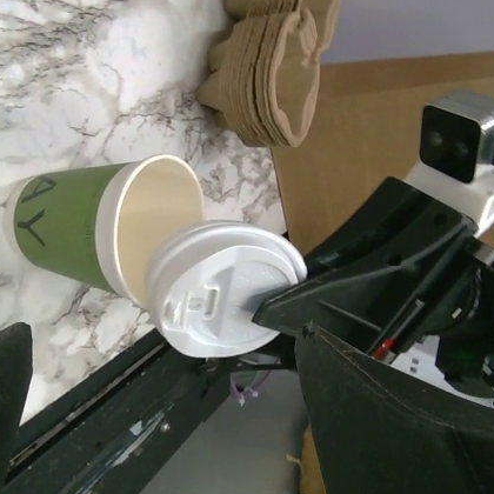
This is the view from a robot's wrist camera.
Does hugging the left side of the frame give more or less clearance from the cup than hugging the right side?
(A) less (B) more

(A) less

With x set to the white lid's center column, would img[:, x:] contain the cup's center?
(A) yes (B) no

(B) no

